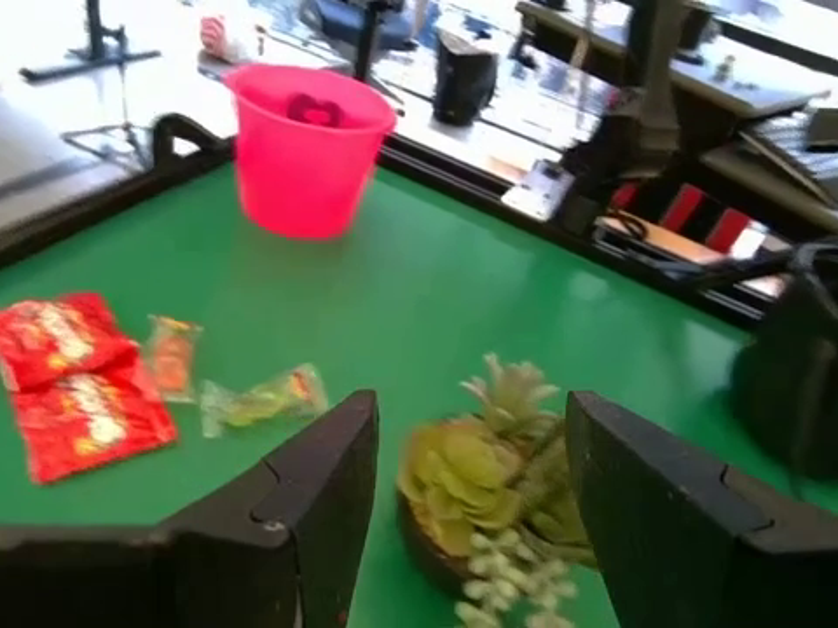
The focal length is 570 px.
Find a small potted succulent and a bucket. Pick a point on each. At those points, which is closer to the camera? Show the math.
Small potted succulent: at (486, 487), depth ≈ 27.5 cm
Bucket: at (325, 156), depth ≈ 46.7 cm
Comparison: 27.5 < 46.7
Closer: small potted succulent
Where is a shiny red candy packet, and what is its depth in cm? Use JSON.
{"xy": [51, 339], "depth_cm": 35.8}
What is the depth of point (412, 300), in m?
0.499
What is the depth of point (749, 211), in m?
0.840
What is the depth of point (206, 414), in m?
0.355
